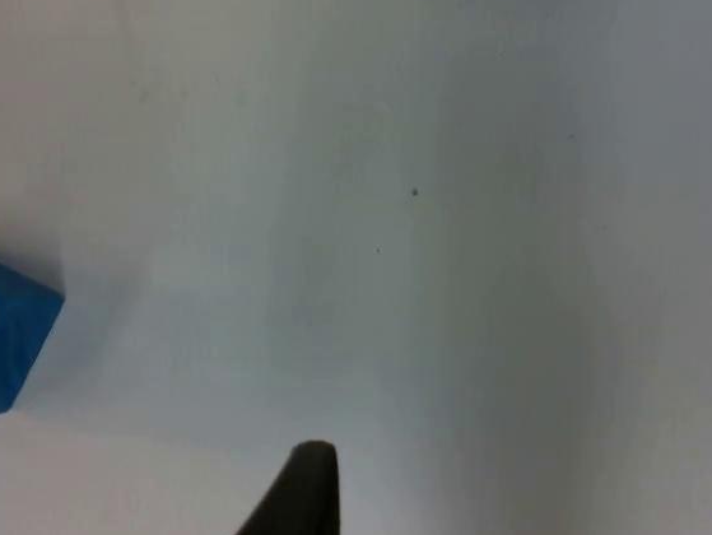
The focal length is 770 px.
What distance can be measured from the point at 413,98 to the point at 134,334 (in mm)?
145

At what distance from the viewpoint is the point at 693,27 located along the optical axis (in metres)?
0.310

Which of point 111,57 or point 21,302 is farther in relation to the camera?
point 111,57

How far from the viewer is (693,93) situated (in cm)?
30.8

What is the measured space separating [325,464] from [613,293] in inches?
8.79

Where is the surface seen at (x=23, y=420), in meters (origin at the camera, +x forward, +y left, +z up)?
(0.308, 0.130, -0.060)

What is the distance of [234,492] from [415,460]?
0.234ft

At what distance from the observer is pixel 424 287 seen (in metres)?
0.306

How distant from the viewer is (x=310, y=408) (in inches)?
11.95

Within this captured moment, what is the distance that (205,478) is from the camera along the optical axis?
0.303 m

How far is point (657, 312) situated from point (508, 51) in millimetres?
119

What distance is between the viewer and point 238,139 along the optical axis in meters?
0.314

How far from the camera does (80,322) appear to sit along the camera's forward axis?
0.310 m

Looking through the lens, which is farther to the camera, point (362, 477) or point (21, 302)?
point (362, 477)

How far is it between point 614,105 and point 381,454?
0.543 feet

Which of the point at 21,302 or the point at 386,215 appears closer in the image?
the point at 21,302

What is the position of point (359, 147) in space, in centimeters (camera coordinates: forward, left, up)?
(31.2, -0.2, 4.8)

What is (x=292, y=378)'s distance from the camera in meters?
0.305

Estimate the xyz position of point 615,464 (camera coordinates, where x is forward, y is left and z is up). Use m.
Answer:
(0.297, -0.100, -0.076)

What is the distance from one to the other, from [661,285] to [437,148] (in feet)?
0.337

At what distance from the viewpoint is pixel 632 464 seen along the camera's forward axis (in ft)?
0.972
